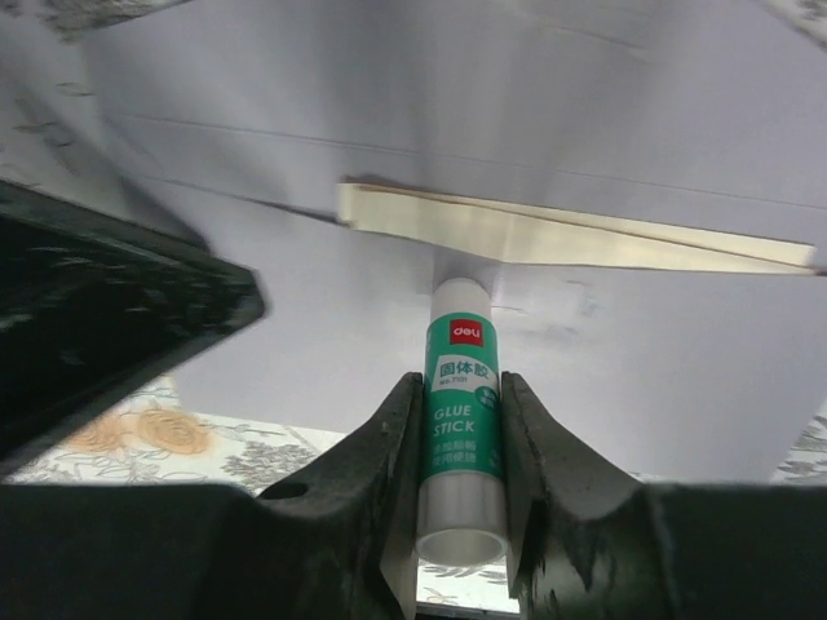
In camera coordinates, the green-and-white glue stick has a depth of 4.9 inches.
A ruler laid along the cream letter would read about 5.3 inches.
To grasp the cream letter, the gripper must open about 0.6 inches.
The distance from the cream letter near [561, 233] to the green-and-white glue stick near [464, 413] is 2.3 inches.
